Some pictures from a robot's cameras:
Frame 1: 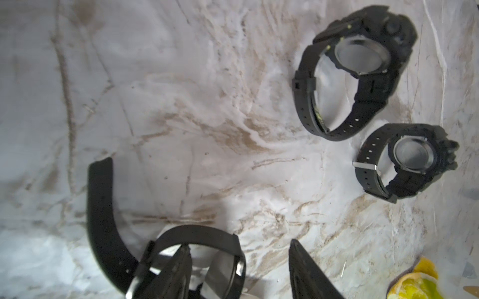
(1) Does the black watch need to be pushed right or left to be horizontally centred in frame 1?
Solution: left
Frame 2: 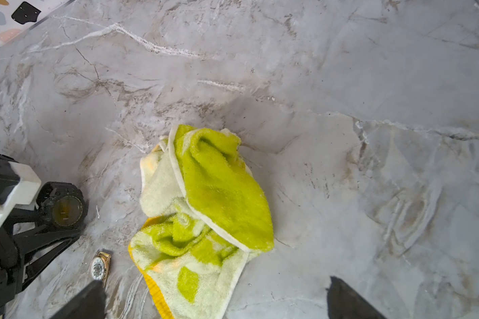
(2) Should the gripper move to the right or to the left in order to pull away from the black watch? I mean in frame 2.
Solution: right
